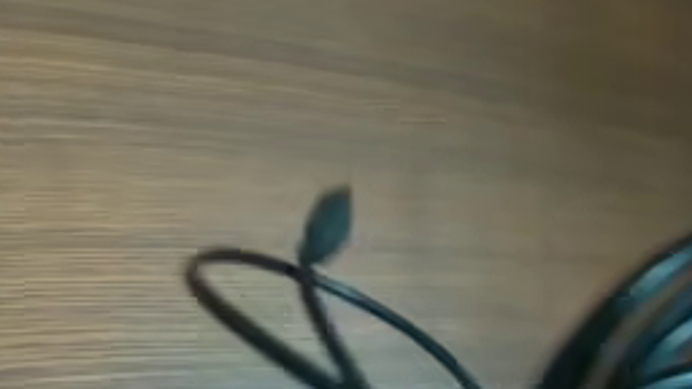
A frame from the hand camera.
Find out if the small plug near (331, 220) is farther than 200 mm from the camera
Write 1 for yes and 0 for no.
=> 1
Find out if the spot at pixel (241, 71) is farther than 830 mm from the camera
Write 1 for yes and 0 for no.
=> 0
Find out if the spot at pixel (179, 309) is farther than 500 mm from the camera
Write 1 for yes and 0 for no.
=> 0
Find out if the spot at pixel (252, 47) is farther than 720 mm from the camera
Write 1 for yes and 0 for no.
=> 0
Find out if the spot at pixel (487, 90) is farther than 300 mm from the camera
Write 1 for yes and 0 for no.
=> 1
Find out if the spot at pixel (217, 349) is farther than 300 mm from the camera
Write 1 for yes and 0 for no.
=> 1
